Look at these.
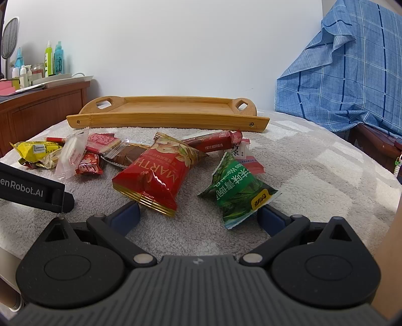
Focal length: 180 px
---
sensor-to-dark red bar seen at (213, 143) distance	20.4 cm
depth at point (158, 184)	14.3 cm
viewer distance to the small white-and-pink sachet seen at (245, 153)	19.6 cm
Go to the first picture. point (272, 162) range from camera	22.3 cm
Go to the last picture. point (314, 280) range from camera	4.0 cm
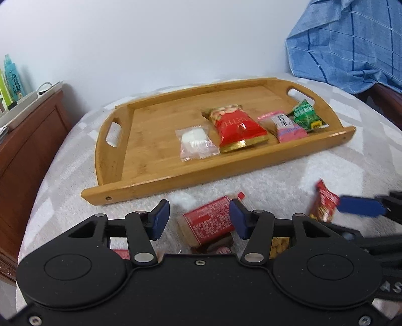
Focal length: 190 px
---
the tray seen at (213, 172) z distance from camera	19.7 cm
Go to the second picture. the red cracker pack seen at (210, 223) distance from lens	15.3 cm
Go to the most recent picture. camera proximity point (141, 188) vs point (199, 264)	point (199, 264)
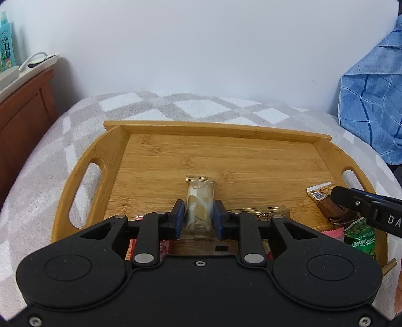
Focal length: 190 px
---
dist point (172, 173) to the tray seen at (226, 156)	7.4 cm
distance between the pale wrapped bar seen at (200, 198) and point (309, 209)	13.5 cm
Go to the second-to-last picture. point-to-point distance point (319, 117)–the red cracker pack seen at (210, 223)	21.7 cm
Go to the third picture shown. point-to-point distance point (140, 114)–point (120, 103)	8.0 cm
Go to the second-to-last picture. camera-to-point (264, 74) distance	62.5 cm
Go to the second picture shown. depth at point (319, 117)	23.2 cm
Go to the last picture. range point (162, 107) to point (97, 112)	14.0 cm
